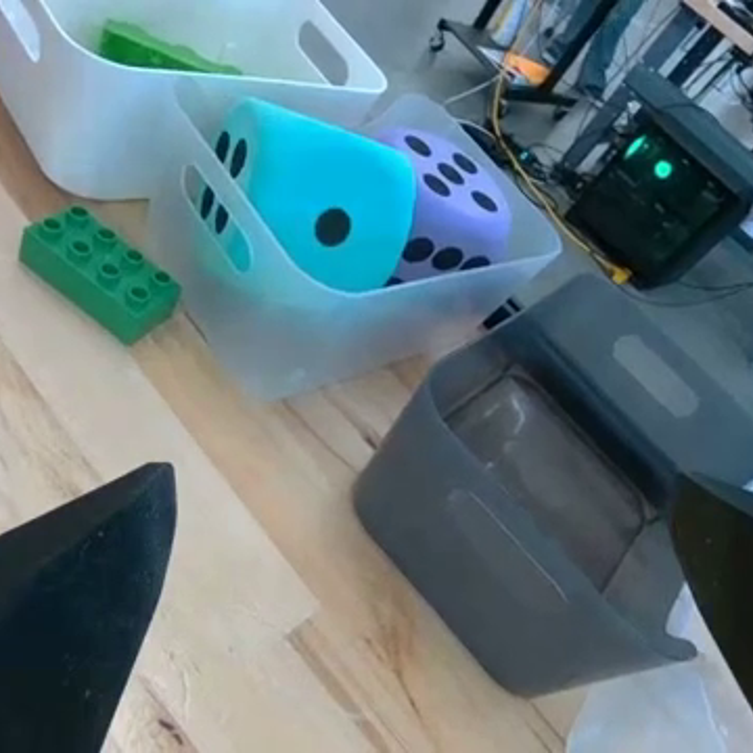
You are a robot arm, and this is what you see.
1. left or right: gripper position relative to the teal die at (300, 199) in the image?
Right
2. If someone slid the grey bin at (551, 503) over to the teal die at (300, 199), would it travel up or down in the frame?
Up
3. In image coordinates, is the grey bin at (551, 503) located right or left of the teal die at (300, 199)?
Right
